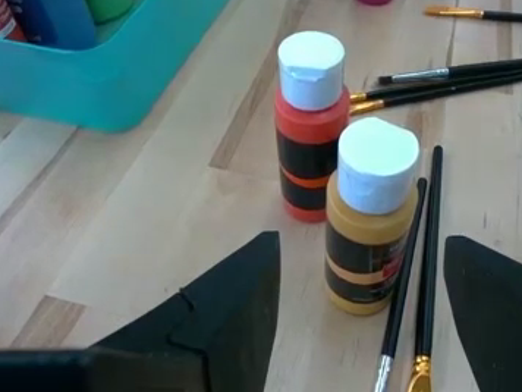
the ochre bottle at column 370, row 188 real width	31 mm
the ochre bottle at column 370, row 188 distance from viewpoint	161 mm
